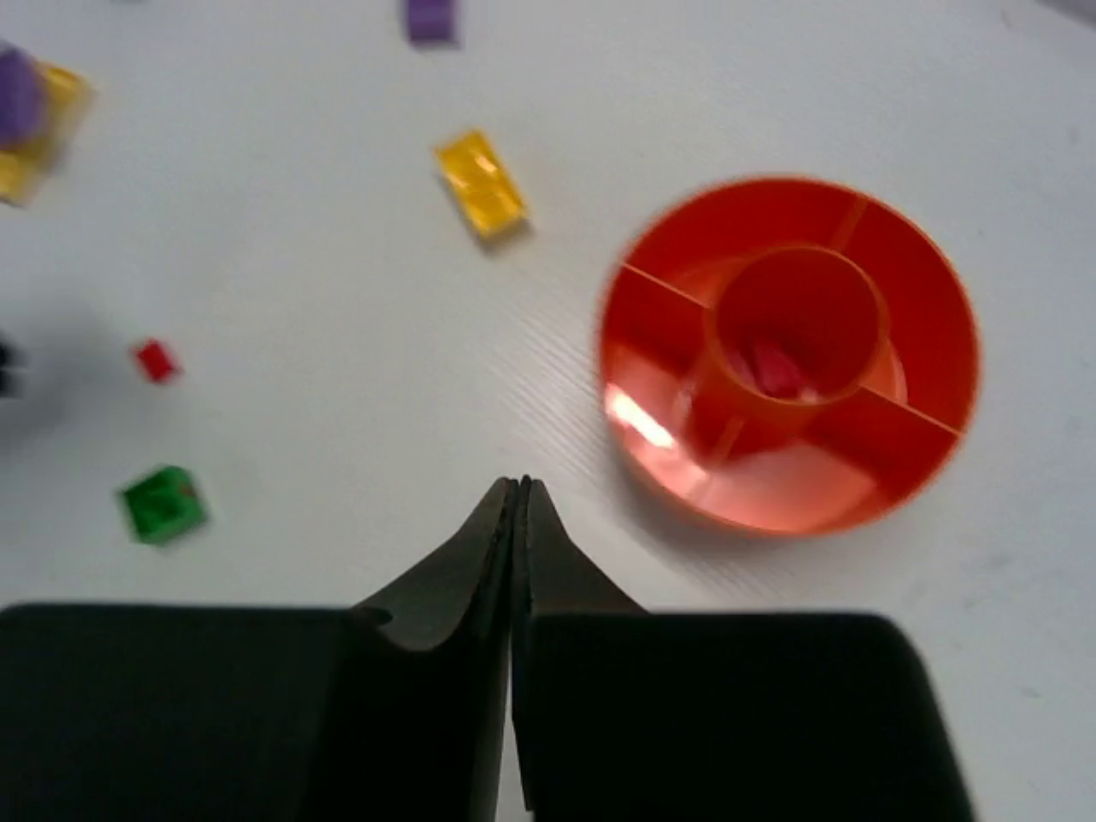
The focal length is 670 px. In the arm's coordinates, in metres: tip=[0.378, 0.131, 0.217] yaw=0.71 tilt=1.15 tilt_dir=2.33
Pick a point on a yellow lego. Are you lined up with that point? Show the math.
Yellow lego: pixel (485, 189)
Going straight down, the gripper lands at: (578, 556)
Gap right in the image: about -0.051 m
Gap up in the image: about 0.200 m
Image right, in the arm's axes = (cos(yaw), sin(yaw)) = (cos(0.71), sin(0.71)) = (0.758, 0.652)
Image up, in the arm's axes = (-sin(yaw), cos(yaw)) = (-0.652, 0.758)
Move = gap right * image right + gap up * image up = -0.051 * (0.758, 0.652) + 0.200 * (-0.652, 0.758) = (-0.169, 0.118) m
Goal = tip + move = (0.378, 0.131) + (-0.169, 0.118) = (0.209, 0.249) m
Distance to move = sqrt((-0.169)^2 + 0.118^2) = 0.206 m
Lined up (within 0.02 m)? 0.206 >= 0.02, so no
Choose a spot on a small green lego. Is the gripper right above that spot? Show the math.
Small green lego: pixel (161, 504)
Going straight down, the gripper lands at: (578, 556)
Gap right in the image: about -0.224 m
Gap up in the image: about 0.025 m
Image right, in the arm's axes = (cos(yaw), sin(yaw)) = (cos(0.71), sin(0.71)) = (0.758, 0.652)
Image up, in the arm's axes = (-sin(yaw), cos(yaw)) = (-0.652, 0.758)
Move = gap right * image right + gap up * image up = -0.224 * (0.758, 0.652) + 0.025 * (-0.652, 0.758) = (-0.186, -0.127) m
Goal = tip + move = (0.378, 0.131) + (-0.186, -0.127) = (0.192, 0.004) m
Distance to move = sqrt((-0.186)^2 + (-0.127)^2) = 0.225 m
Lined up (within 0.02 m)? 0.225 >= 0.02, so no
